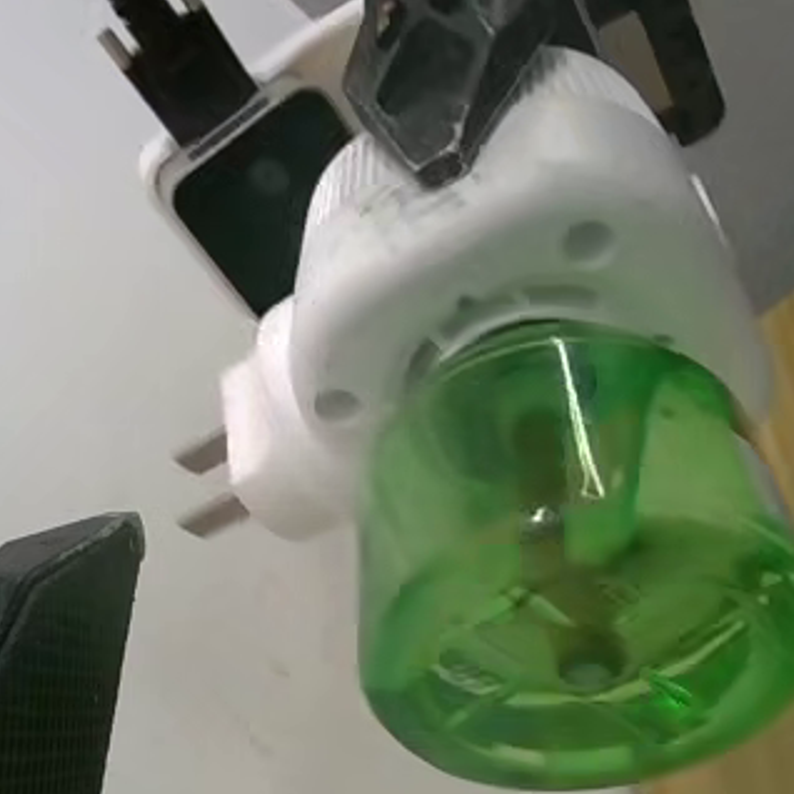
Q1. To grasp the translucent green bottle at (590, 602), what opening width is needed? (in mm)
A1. 44 mm wide.

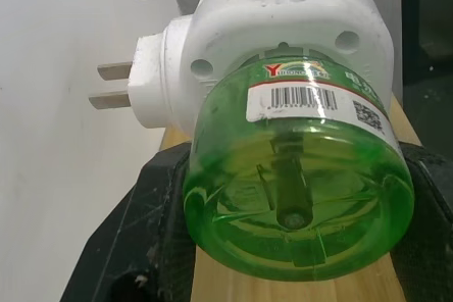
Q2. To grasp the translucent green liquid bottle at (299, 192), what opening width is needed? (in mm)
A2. 37 mm wide.

